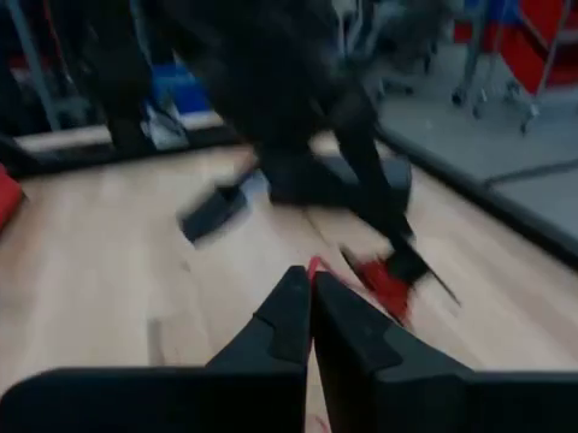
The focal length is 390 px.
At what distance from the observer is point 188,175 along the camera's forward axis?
52.8 centimetres

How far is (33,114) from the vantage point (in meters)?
2.203

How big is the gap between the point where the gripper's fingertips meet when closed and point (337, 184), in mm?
110

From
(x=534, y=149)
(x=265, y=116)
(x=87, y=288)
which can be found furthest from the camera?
(x=534, y=149)

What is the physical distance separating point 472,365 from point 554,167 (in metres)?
2.401

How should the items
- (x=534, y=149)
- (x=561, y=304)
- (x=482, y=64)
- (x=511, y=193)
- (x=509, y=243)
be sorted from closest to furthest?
(x=561, y=304) → (x=509, y=243) → (x=511, y=193) → (x=534, y=149) → (x=482, y=64)

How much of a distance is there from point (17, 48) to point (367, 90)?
262.3 centimetres

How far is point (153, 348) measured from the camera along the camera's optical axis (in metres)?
0.284

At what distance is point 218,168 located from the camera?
541mm

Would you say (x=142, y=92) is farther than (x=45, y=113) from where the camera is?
No

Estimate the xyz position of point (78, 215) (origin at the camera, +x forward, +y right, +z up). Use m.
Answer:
(0.445, -0.247, 0.001)

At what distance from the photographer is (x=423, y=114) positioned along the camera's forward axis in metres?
3.019

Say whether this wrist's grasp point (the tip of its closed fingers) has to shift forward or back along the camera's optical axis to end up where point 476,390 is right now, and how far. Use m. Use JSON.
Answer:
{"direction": "back", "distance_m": 0.073}

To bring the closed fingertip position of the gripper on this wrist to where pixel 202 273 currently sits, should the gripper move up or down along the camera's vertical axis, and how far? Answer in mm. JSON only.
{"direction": "down", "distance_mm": 33}

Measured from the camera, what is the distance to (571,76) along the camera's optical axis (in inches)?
101.77

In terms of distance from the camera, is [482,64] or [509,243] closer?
[509,243]

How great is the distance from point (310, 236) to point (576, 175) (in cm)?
231.6

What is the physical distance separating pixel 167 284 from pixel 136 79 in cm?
29.7

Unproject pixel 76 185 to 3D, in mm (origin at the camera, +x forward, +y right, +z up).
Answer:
(506, -284, 41)

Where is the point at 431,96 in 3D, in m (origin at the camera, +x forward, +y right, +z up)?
(3.391, 1.218, 1.028)

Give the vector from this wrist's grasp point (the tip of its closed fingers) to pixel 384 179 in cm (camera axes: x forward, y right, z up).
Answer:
(10.5, 4.5, 3.9)

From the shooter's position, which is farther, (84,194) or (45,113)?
(45,113)

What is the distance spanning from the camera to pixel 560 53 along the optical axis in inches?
101.40

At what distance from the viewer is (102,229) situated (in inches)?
16.51

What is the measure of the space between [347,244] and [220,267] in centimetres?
12.6

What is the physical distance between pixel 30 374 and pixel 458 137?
9.019 ft

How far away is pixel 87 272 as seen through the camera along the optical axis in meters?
0.359
